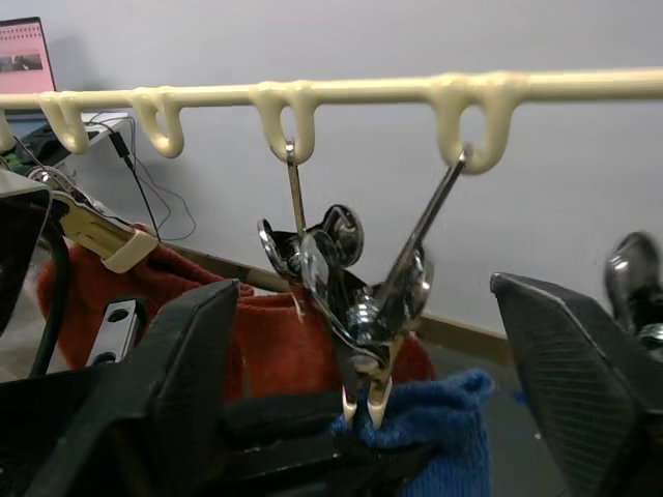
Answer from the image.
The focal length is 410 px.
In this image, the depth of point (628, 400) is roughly 0.060 metres.
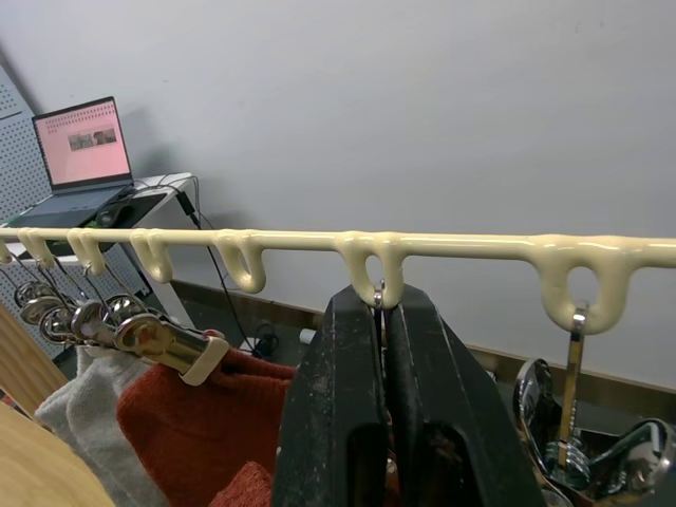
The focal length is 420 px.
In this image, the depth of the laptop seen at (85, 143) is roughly 1.093 metres.
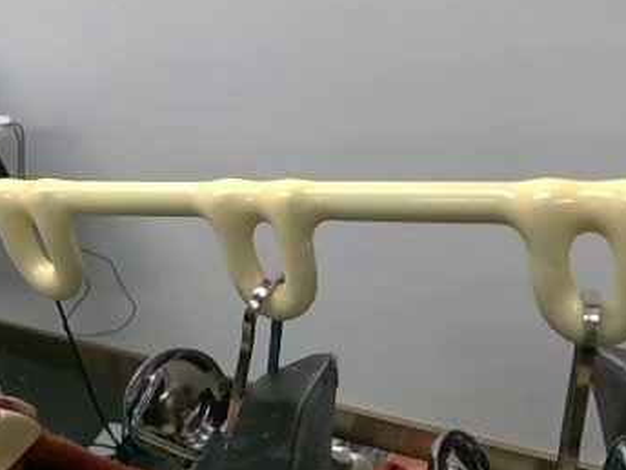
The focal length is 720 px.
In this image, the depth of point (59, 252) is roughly 0.125 metres.
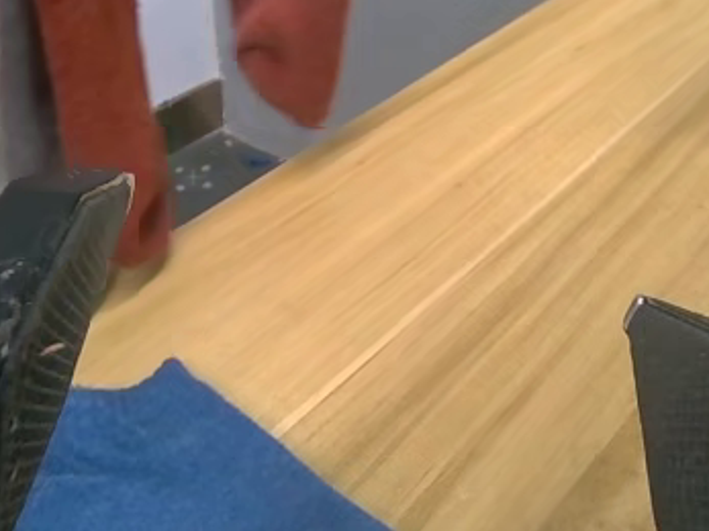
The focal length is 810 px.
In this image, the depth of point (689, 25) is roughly 0.430 metres.
